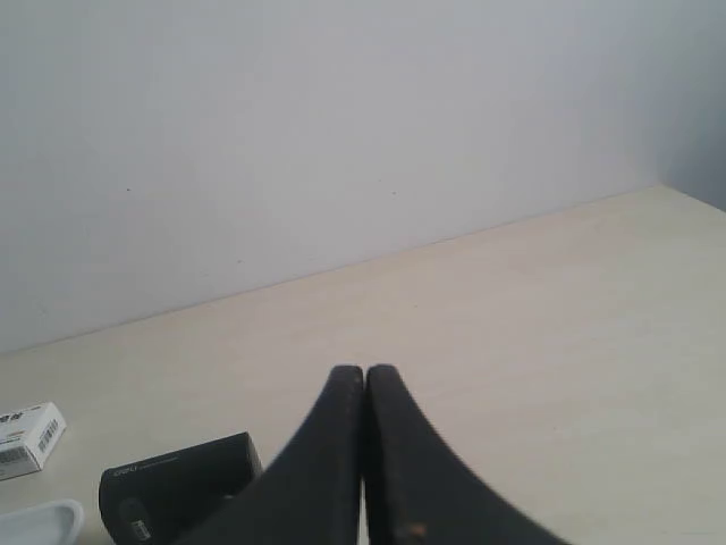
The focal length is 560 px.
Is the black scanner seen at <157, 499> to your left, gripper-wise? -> yes
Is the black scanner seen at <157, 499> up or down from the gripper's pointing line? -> Move down.
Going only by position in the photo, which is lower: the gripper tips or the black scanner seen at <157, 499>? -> The black scanner seen at <157, 499> is lower in the photo.
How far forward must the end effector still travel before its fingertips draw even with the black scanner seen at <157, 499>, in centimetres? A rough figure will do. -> Still 17 cm.
